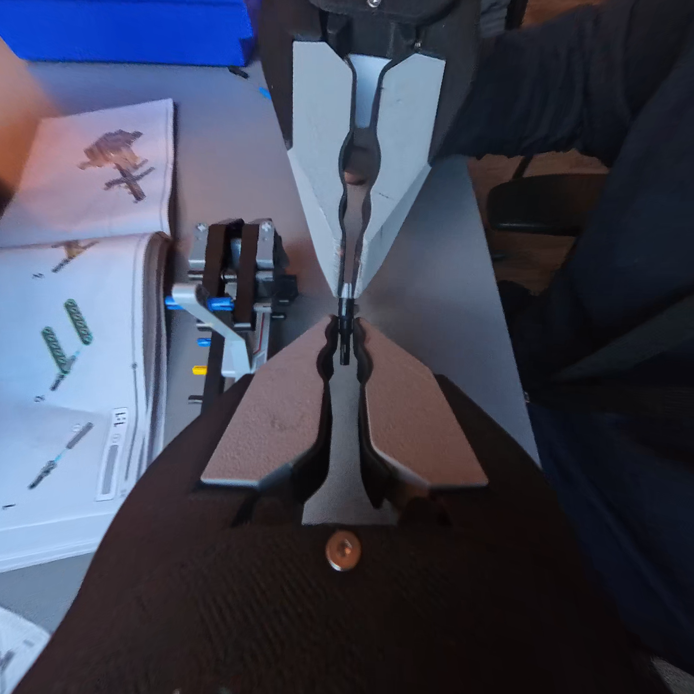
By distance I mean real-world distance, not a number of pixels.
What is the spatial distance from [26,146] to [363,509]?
42.8cm

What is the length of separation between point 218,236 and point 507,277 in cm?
123.8

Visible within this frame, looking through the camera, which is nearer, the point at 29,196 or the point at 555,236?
the point at 29,196

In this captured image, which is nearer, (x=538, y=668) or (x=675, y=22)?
(x=538, y=668)

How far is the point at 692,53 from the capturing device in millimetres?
160

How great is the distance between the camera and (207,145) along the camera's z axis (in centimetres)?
27.3

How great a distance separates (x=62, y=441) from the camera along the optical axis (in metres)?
0.159

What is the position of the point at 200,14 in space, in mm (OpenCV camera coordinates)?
(-146, -332, 291)

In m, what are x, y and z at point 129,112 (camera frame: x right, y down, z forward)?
(-0.217, -0.235, 0.292)

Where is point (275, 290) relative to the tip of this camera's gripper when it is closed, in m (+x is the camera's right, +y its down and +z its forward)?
(-0.042, -0.019, 0.020)

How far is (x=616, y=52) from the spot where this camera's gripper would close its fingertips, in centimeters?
29.1

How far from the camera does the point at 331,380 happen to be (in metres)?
0.177

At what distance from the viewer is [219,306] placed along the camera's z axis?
0.357ft

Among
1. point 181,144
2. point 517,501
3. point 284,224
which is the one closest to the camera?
point 517,501

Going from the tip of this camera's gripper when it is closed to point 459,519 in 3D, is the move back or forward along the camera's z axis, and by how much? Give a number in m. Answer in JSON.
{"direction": "back", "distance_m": 0.094}

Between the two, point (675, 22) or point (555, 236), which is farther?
point (555, 236)

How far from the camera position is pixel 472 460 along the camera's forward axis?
0.226ft

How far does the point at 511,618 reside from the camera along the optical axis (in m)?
0.043

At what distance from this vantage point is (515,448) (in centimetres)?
7.2

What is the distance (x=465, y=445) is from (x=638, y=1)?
0.345m

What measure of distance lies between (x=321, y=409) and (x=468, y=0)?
0.171 metres

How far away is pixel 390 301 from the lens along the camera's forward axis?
201mm

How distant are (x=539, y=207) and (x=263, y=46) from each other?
13.82 inches

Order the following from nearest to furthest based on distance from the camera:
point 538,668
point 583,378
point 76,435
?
point 538,668 < point 76,435 < point 583,378

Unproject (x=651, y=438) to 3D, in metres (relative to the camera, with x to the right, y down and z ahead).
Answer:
(0.157, 0.047, 0.150)

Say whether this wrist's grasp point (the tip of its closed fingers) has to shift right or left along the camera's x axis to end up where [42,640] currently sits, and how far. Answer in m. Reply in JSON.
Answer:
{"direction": "left", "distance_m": 0.132}

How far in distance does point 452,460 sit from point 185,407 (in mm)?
156
